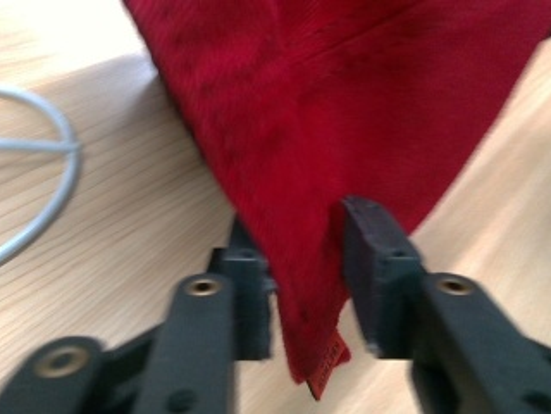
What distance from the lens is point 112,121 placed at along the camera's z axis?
221mm

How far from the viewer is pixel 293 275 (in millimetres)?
90

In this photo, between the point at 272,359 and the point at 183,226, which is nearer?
the point at 272,359

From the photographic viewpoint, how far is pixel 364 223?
0.089 m

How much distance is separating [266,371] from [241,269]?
0.295ft

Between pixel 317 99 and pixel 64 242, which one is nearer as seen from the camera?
pixel 317 99

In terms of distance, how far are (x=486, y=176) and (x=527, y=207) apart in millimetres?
30

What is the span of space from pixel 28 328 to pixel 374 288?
0.142 metres

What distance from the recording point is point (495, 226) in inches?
8.50

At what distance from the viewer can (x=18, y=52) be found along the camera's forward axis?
0.247 meters

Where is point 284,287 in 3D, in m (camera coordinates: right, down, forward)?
(0.002, 0.019, 0.089)

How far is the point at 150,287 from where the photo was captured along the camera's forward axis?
164 mm

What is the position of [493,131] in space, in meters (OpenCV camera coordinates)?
(0.158, -0.054, 0.272)

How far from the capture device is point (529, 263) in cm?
20.4

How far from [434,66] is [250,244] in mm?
76

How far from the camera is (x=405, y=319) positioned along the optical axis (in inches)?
2.95
